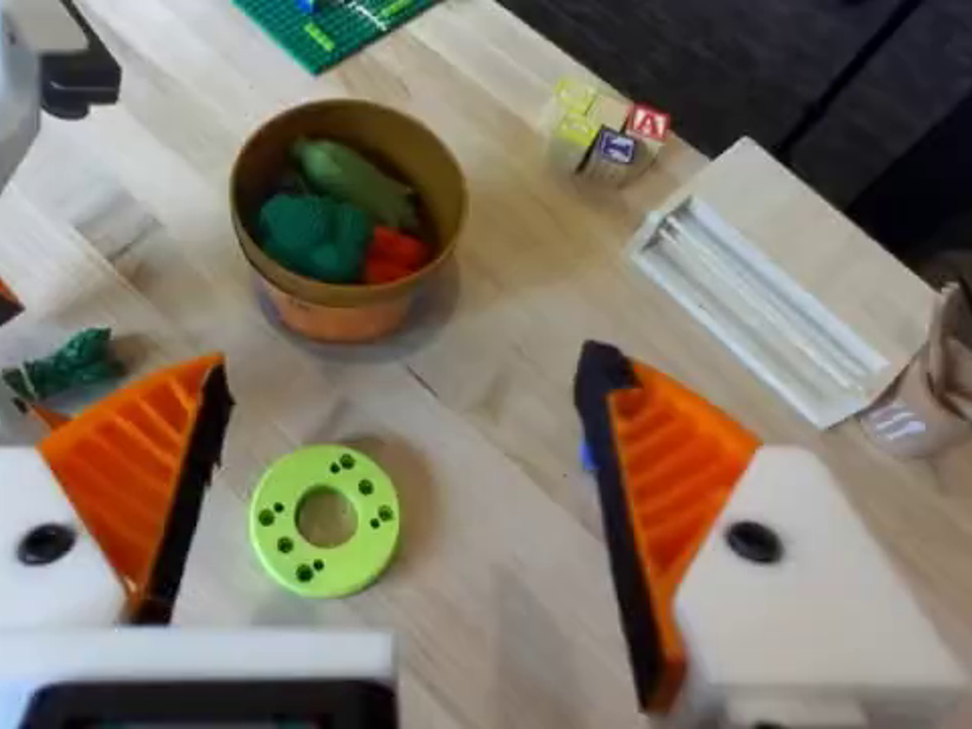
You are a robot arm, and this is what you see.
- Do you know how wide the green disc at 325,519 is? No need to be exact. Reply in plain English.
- 4 inches
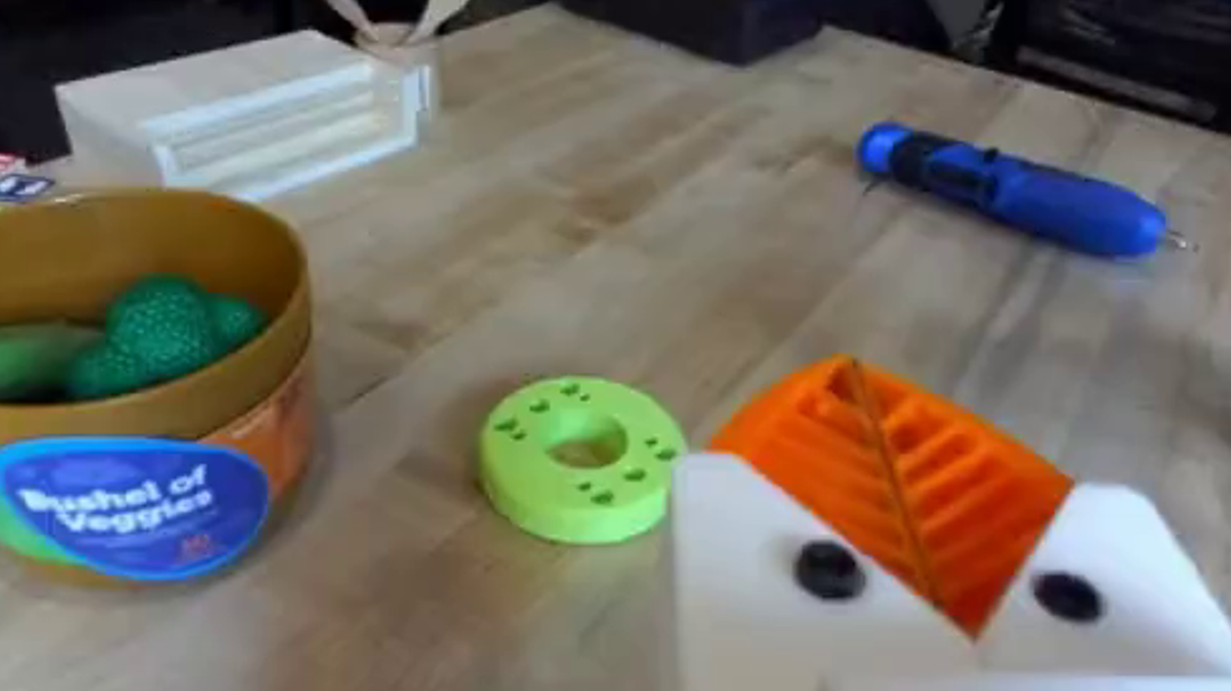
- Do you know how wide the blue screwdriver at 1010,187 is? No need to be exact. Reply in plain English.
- 2 inches
